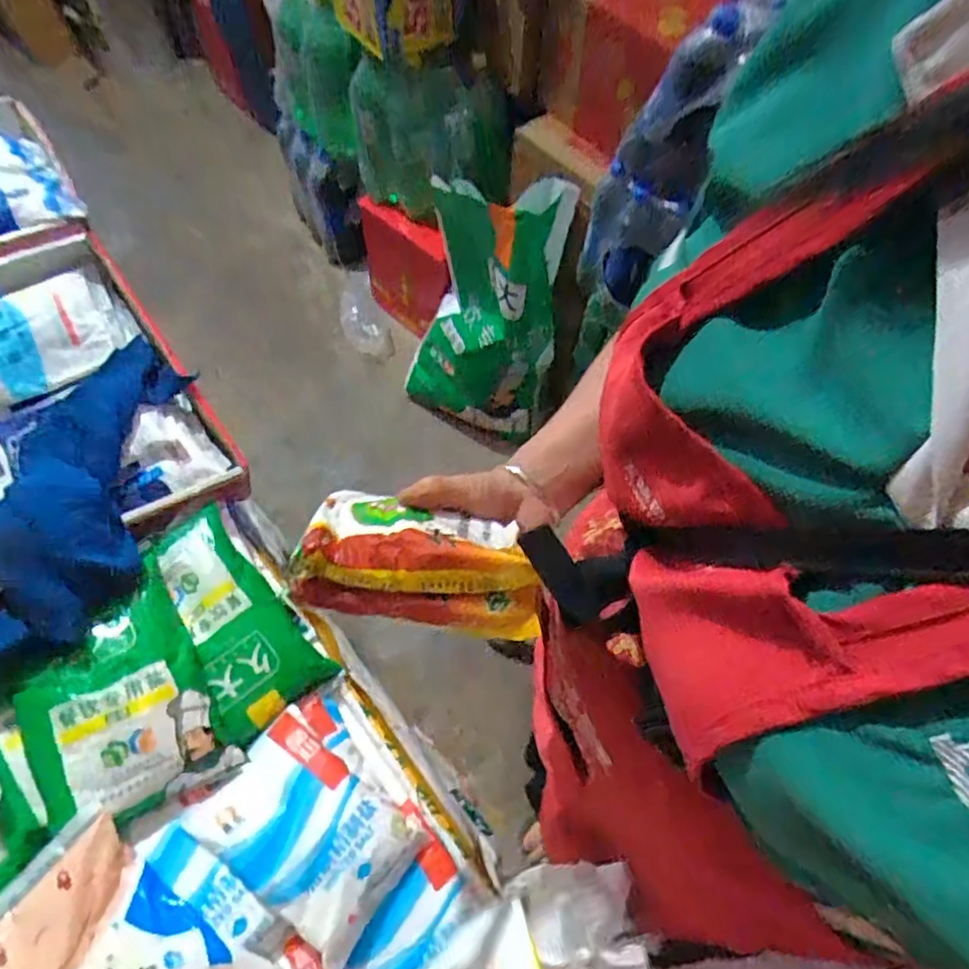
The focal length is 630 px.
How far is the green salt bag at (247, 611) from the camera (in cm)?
58.1
